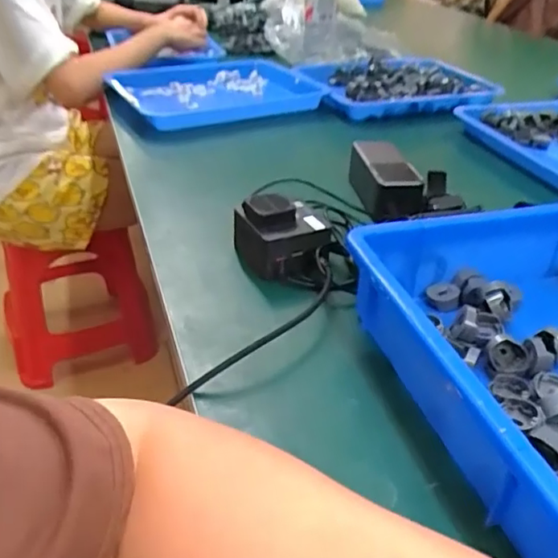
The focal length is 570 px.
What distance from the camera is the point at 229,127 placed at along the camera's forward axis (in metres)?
0.864

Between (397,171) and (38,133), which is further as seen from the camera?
(38,133)

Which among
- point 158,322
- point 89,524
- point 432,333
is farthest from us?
point 158,322

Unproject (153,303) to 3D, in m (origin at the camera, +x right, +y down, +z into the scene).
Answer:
(-0.337, 0.066, 1.535)

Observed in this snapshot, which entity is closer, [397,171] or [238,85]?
[397,171]

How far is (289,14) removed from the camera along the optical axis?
1225 millimetres

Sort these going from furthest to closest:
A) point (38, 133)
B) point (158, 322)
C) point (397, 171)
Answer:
point (158, 322)
point (38, 133)
point (397, 171)

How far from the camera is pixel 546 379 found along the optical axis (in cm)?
40.9

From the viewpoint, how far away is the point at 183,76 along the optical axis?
103.4 cm

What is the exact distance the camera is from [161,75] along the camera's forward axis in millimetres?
968

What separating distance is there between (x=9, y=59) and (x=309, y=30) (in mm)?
552

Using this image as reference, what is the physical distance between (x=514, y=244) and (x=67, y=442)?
431 millimetres

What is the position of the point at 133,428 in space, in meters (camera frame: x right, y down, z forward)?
(-0.074, 0.077, 0.292)

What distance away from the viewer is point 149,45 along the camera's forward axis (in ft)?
3.536

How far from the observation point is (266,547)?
25.1cm

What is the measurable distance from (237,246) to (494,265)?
0.248 m

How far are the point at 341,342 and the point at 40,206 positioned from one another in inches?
32.86

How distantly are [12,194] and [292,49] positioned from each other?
614mm

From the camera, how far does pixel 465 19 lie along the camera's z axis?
1.858 meters

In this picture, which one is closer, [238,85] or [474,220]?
[474,220]

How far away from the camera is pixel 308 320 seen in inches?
18.17

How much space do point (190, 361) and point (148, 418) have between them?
0.484ft

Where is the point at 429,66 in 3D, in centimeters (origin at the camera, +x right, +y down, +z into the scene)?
(29.0, -40.9, 109.5)
